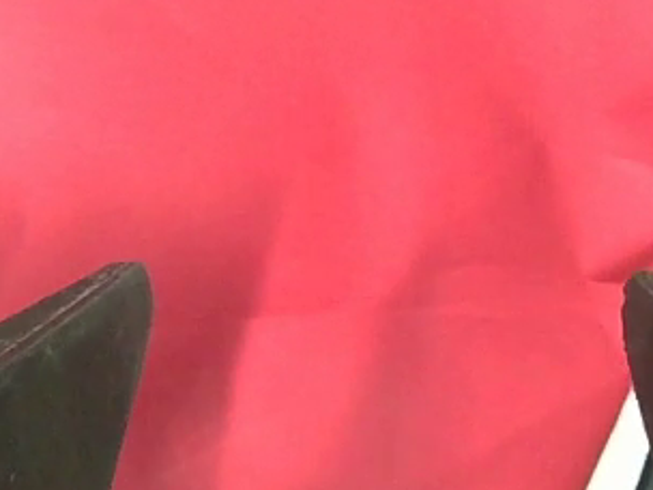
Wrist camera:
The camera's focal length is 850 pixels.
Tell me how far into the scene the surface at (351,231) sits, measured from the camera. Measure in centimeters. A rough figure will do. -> 26
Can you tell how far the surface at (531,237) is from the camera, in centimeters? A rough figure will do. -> 29
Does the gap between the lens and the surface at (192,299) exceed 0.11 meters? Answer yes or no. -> Yes
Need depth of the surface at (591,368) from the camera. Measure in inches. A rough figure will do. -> 12
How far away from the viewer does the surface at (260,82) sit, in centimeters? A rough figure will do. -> 23
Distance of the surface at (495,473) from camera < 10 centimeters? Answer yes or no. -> No
